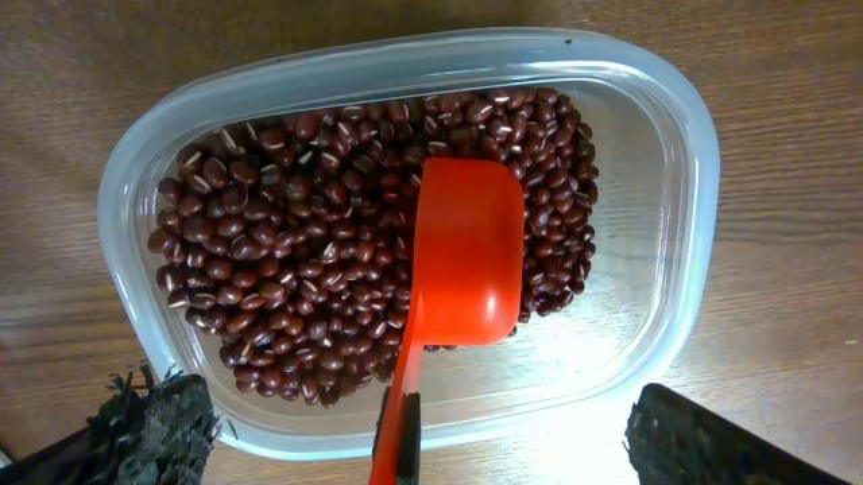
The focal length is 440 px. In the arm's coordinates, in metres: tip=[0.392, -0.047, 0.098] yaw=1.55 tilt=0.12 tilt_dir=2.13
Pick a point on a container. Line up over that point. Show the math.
Container: pixel (568, 371)
Spot straight below the gripper: (413, 298)
Error right in the picture ≈ 0.086 m
Error up in the picture ≈ -0.080 m
Picture right, in the arm's axes = (cos(yaw), sin(yaw)) = (cos(1.55), sin(1.55)) = (0.021, 1.000)
Picture up, in the arm's axes = (-sin(yaw), cos(yaw)) = (-1.000, 0.021)
Move = error right * picture right + error up * picture up = 0.086 * (0.021, 1.000) + (-0.080) * (-1.000, 0.021) = (0.082, 0.084) m
New position = tip + move = (0.392, -0.047) + (0.082, 0.084) = (0.474, 0.037) m
Length of the move = sqrt(0.082^2 + 0.084^2) = 0.117 m
Lined up already (within 0.02 m)? 0.117 >= 0.02, so no
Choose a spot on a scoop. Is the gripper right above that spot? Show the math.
Scoop: pixel (468, 236)
Spot straight below the gripper: (413, 298)
Error right in the picture ≈ 0.014 m
Error up in the picture ≈ 0.025 m
Picture right, in the arm's axes = (cos(yaw), sin(yaw)) = (cos(1.55), sin(1.55)) = (0.021, 1.000)
Picture up, in the arm's axes = (-sin(yaw), cos(yaw)) = (-1.000, 0.021)
Move = error right * picture right + error up * picture up = 0.014 * (0.021, 1.000) + 0.025 * (-1.000, 0.021) = (-0.025, 0.015) m
New position = tip + move = (0.392, -0.047) + (-0.025, 0.015) = (0.367, -0.032) m
Length of the move = sqrt((-0.025)^2 + 0.015^2) = 0.029 m
Lined up (within 0.02 m)? 0.029 >= 0.02, so no
